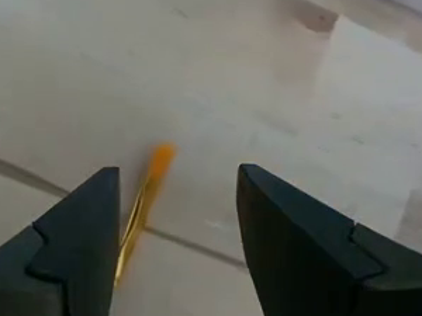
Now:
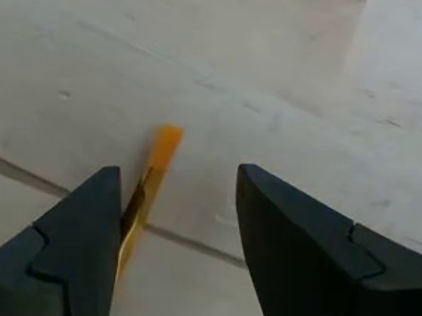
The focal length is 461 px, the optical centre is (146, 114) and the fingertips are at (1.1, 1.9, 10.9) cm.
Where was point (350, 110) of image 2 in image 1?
[320, 129]
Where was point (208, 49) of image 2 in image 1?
[196, 80]
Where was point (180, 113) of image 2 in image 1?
[173, 132]
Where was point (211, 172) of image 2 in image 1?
[203, 181]
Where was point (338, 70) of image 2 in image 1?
[308, 96]
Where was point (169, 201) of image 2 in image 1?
[166, 207]
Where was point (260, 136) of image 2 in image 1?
[243, 152]
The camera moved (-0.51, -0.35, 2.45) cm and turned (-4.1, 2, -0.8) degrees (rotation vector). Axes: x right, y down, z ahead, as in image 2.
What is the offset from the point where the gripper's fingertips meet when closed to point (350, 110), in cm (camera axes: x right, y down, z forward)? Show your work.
In image 1: (320, 129)
Lens distortion: small
Without the rotation = (320, 129) rotated by (4.1, -2, 0.8) degrees = (302, 98)
Parallax in x = 302 − 350 = -48 px
Pixels from centre = 302 − 146 = 156 px
Depth = (focal length × move right − pixels from centre × move ahead) ÷ parallax = (461 × (-0.51) − 156 × 2.45) ÷ (-48) = (-235.11 − 382.2) ÷ (-48) = -617.31 ÷ (-48) = 12.9 cm
Right of the camera = (x − centre x) × depth ÷ focal length = (350 − 146) × 12.9 ÷ 461 = 5.7 cm
Down from the camera = (y − centre y) × depth ÷ focal length = (110 − 114) × 12.9 ÷ 461 = -0.1 cm
Offset = (right, down, depth) − fingertips = (5.7, -0.1, 12.9) − (1.1, 1.9, 10.9) = (4.6, -2.0, 2.0) cm
Between the fingers? no
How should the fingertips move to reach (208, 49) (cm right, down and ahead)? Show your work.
In image 1: (196, 80)
Lens distortion: small
Without the rotation = (196, 80) rotated by (4.1, -2, 0.8) degrees = (181, 47)
Parallax in x = 181 − 208 = -27 px
Pixels from centre = 181 − 146 = 35 px
Depth = (focal length × move right − pixels from centre × move ahead) ÷ parallax = (461 × (-0.51) − 35 × 2.45) ÷ (-27) = (-235.11 − 85.75) ÷ (-27) = -320.86 ÷ (-27) = 11.9 cm
Right of the camera = (x − centre x) × depth ÷ focal length = (208 − 146) × 11.9 ÷ 461 = 1.6 cm
Down from the camera = (y − centre y) × depth ÷ focal length = (49 − 114) × 11.9 ÷ 461 = -1.7 cm
Offset = (right, down, depth) − fingertips = (1.6, -1.7, 11.9) − (1.1, 1.9, 10.9) = (0.5, -3.6, 1.0) cm
Between the fingers? no
